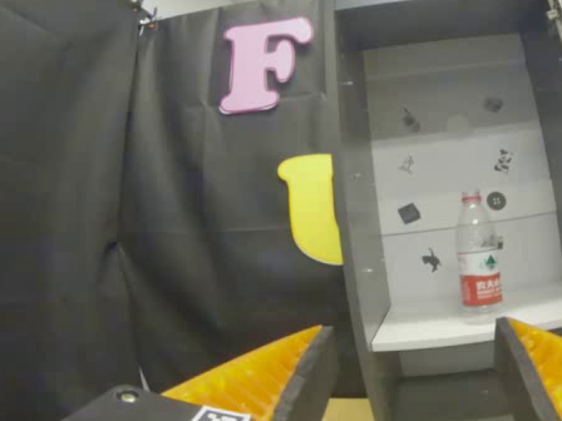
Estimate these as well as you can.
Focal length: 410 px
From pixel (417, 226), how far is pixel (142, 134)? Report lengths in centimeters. 88.5
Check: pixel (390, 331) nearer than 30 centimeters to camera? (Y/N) N
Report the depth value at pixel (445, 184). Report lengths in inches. 30.6
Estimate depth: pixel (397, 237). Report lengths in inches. 32.2
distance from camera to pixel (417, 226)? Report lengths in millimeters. 800
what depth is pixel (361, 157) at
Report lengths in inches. 27.4
